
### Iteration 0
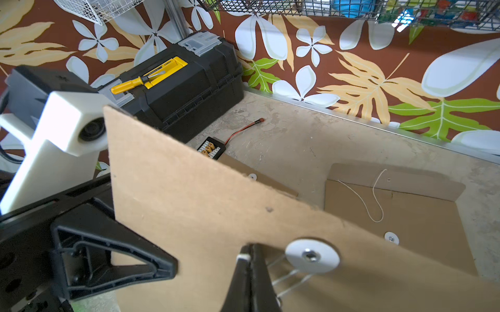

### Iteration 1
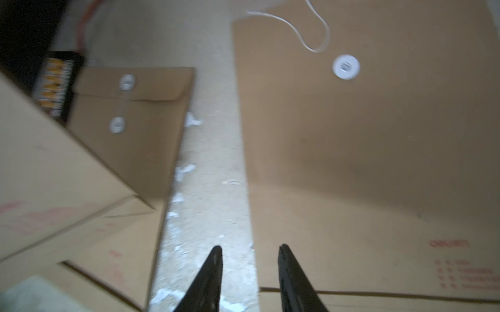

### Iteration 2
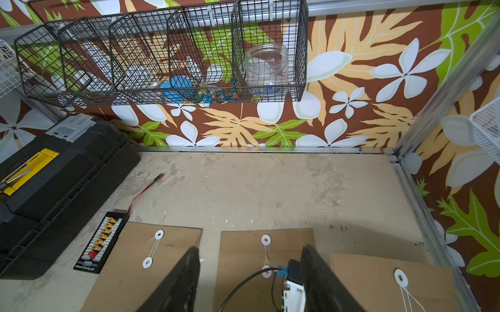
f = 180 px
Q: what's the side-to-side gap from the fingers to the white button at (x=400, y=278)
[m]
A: 0.247 meters right
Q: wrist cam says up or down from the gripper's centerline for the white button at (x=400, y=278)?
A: down
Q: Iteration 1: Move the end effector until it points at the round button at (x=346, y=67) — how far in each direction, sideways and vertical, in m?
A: 0.101 meters right / 0.083 meters up
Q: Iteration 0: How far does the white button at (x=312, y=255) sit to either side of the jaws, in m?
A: 0.032 meters right
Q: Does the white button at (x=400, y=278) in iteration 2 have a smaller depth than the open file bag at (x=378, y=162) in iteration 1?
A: no
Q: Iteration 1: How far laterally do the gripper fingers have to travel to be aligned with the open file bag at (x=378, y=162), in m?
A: 0.123 meters right
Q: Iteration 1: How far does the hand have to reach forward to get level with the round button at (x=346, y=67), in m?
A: 0.142 meters
